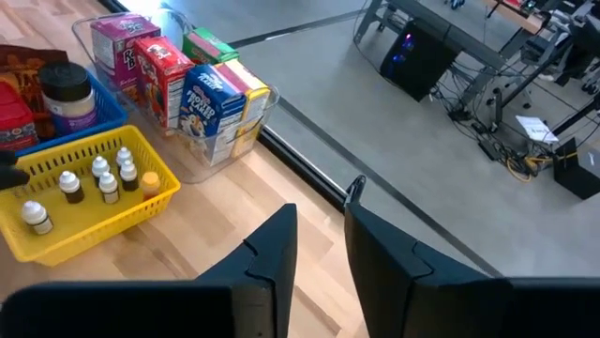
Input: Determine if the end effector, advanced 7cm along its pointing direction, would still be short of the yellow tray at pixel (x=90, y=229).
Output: Yes
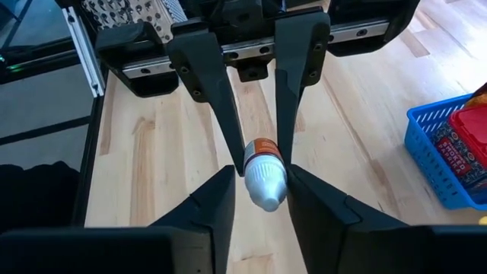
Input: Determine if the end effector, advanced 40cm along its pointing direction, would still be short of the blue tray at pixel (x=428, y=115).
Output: No
